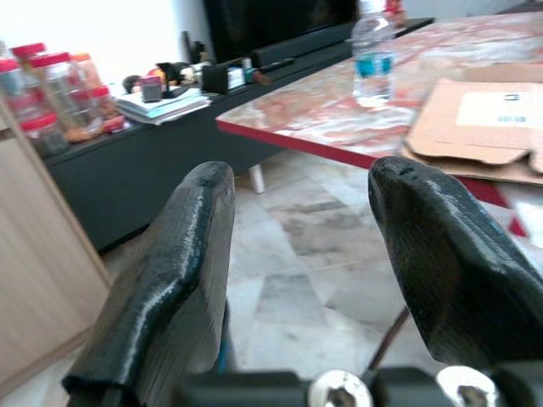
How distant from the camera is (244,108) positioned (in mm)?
587

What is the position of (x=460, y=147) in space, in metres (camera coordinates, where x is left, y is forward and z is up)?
(-0.165, 0.298, 0.044)

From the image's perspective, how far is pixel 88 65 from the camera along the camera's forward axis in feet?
3.619

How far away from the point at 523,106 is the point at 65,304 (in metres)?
1.110

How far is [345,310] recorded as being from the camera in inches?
40.46

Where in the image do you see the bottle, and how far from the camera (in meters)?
[374, 55], 0.446 meters

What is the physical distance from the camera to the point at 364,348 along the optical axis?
0.914 metres

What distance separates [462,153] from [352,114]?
0.191 meters

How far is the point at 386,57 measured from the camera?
0.448m

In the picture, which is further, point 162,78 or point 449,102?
point 162,78

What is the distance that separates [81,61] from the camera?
1.084 m

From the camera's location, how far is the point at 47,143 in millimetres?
971

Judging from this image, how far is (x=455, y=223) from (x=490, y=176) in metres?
0.247

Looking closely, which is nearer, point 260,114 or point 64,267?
point 260,114

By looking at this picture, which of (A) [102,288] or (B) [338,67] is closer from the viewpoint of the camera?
(B) [338,67]

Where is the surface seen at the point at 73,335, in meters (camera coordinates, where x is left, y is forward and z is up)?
(0.581, 1.006, -0.405)

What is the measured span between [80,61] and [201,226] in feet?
4.117

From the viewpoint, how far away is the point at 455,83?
0.437m
